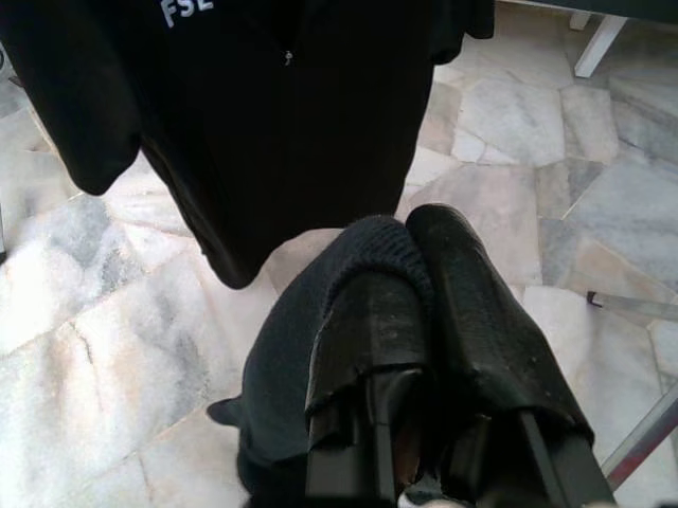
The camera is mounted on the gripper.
The distance between the lens and the spot at (34, 272) is 33 inches.
Depth-wise, of the spot at (211, 331) and the spot at (570, 115), the nearer is the spot at (211, 331).
In camera coordinates, the spot at (531, 216) has a depth of 37 inches.
The spot at (551, 131) appears at a camera distance of 42 inches.
The z-distance from the camera to the spot at (40, 307) is 31 inches.
The spot at (639, 370) has a depth from the camera of 30 inches.
The distance from the spot at (551, 131) to the spot at (570, 115) is 3 inches.
